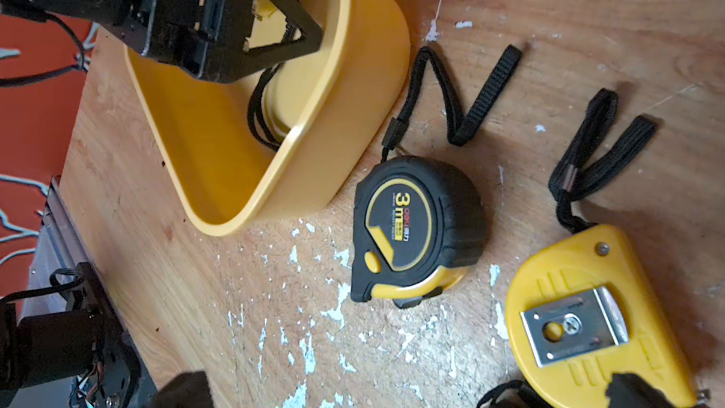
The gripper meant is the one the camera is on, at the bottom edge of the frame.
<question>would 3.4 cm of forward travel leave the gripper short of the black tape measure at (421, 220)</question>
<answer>yes</answer>
